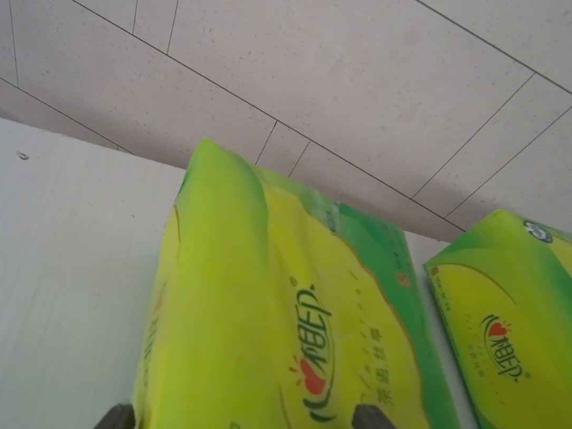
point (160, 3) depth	30.6 cm
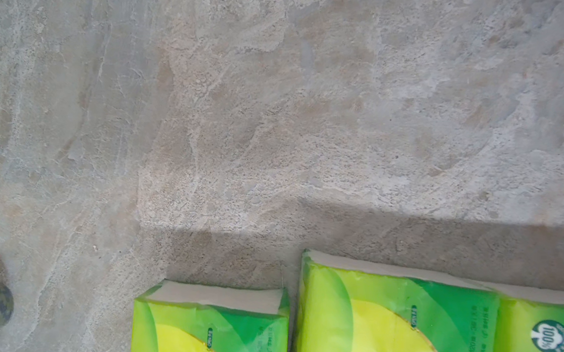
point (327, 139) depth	25.7 cm
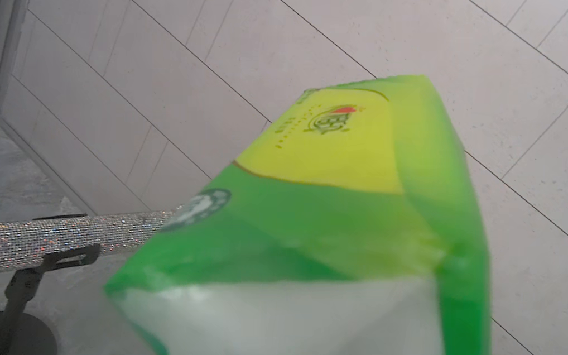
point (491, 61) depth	36.8 cm
